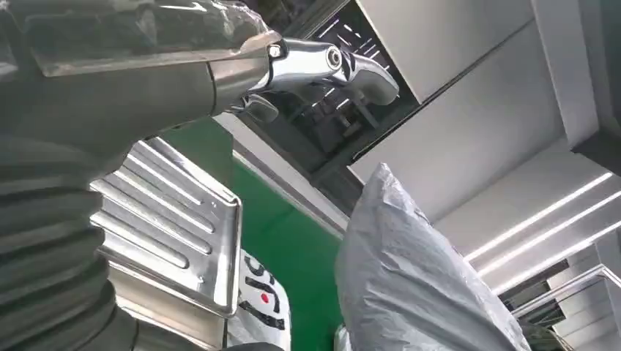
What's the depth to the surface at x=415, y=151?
Around 2.98m.
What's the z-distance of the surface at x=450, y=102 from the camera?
Around 2.78m.
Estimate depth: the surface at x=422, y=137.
Around 2.92m.
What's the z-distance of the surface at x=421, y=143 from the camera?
Around 2.95m.
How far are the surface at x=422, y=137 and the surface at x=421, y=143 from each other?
Around 0.07m.
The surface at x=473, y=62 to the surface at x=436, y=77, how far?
Around 0.32m.
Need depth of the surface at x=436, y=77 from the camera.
Around 2.68m.
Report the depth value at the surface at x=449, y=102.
Around 2.79m.
